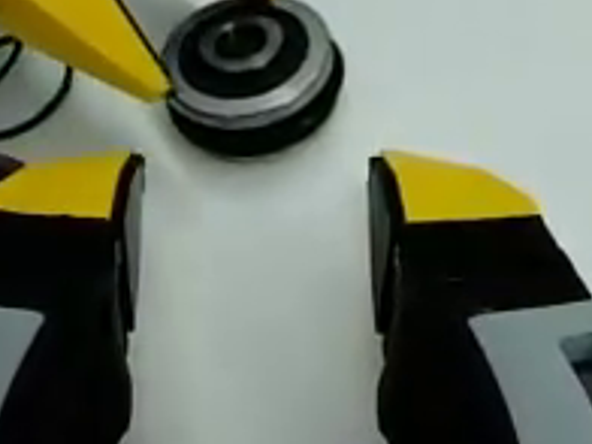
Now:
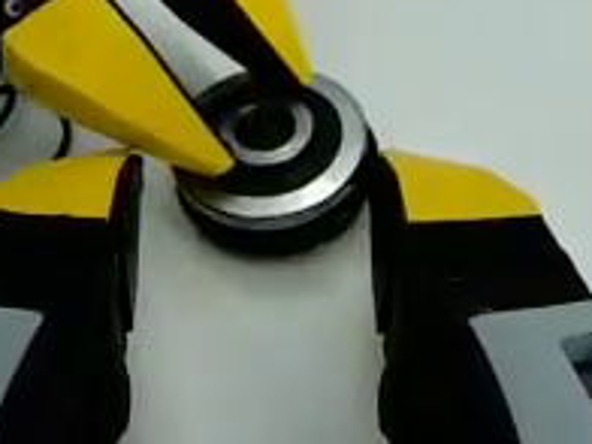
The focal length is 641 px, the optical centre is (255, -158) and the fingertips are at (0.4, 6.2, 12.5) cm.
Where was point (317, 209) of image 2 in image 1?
[286, 109]
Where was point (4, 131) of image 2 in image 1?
[10, 75]
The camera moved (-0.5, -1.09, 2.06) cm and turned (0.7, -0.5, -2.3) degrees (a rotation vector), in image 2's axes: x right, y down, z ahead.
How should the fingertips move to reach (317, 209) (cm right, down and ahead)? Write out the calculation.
Same point in image 1: (286, 109)
Lens distortion: too large to triangulate
Depth by eye ≈ 10.7 cm
Right of the camera ≈ 1.2 cm
Down from the camera ≈ 7.0 cm
Offset = (right, down, depth) − fingertips = (1.2, 7.0, 10.7) − (0.4, 6.2, 12.5) = (0.8, 0.8, -1.8) cm
Between the fingers? yes
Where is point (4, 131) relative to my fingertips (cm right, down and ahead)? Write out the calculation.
Same point in image 1: (10, 75)
Lens distortion: too large to triangulate
Depth by eye ≈ 15.1 cm
Right of the camera ≈ -6.8 cm
Down from the camera ≈ 7.8 cm
Offset = (right, down, depth) − fingertips = (-6.8, 7.8, 15.1) − (0.4, 6.2, 12.5) = (-7.2, 1.6, 2.6) cm
Between the fingers? no
